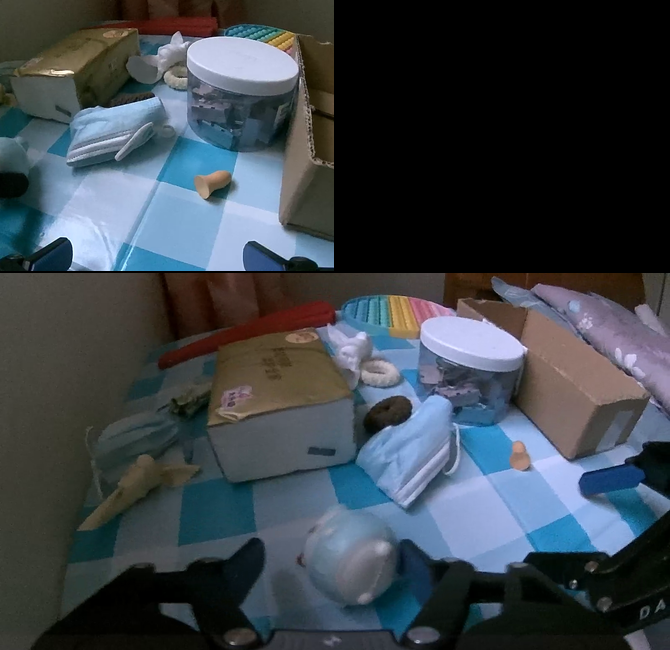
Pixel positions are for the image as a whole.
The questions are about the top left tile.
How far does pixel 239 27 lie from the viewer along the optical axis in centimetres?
47.5

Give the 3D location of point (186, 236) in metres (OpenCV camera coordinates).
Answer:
(0.013, 0.064, 0.161)

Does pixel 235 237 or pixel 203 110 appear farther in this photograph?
pixel 203 110

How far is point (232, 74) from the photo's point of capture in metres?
0.188

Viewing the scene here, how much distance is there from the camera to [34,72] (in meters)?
0.232

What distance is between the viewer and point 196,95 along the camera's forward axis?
0.723 feet

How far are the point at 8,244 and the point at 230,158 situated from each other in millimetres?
188

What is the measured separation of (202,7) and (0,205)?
655 mm

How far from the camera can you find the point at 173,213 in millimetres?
176

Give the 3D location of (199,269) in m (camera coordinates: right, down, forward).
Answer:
(0.020, 0.079, 0.143)

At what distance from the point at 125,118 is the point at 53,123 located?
102 mm

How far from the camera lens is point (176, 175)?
0.203 metres

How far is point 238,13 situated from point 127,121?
92.6 centimetres

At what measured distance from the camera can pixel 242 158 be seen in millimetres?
218

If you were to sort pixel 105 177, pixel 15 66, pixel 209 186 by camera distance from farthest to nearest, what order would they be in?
pixel 15 66
pixel 105 177
pixel 209 186

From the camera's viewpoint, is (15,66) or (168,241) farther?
(15,66)

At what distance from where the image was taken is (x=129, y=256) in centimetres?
15.0
